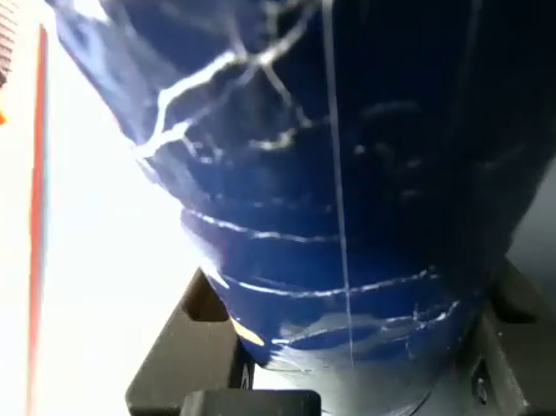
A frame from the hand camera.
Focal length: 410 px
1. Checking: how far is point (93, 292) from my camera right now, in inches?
9.6
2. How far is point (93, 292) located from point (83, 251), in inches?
1.2
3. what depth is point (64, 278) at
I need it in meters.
0.254
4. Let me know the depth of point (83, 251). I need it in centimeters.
26.2
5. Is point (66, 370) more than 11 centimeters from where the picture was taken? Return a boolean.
true
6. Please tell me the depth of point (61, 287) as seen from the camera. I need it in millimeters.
251
